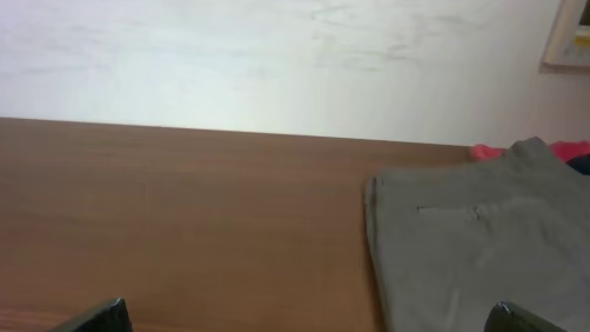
What distance is the point at (261, 160) from the camera at?
A. 21.6 in B. 8.8 in C. 13.8 in
A. 21.6 in
In this picture, how far from the camera is the point at (501, 177)?
A. 18.5 in B. 142.0 in C. 36.5 in D. 71.9 in
A. 18.5 in
the depth at the point at (317, 39)?
A. 45.2 in B. 91.8 in C. 186.3 in D. 22.3 in
D. 22.3 in
Tell me the distance from the camera to the point at (570, 27).
A. 14.5 in B. 20.9 in C. 10.1 in
B. 20.9 in
